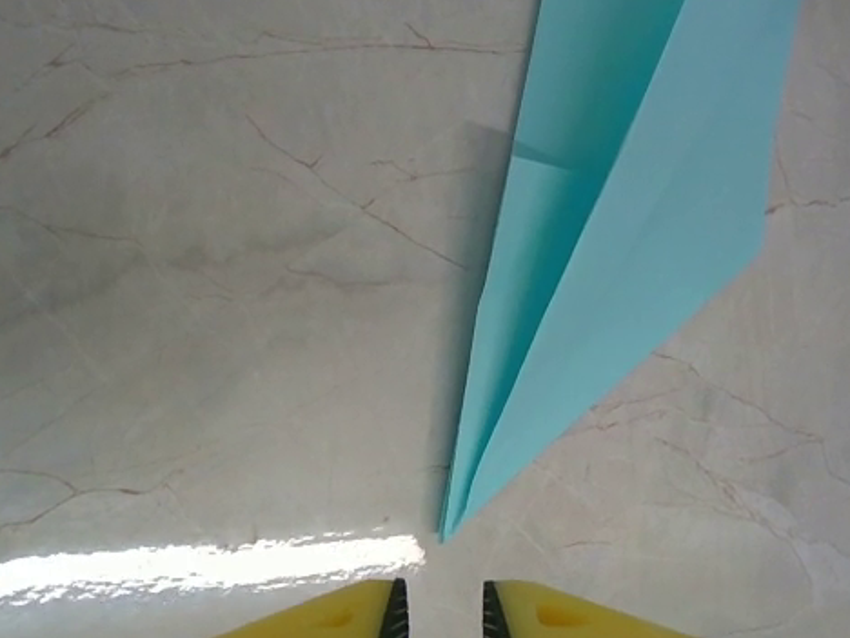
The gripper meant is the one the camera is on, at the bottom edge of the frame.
the teal paper located at (640, 166) alignment move from the tool axis:
right by 0.055 m; up by 0.031 m
the teal paper located at (640, 166) forward separation from the gripper tips along the tool axis:
0.128 m
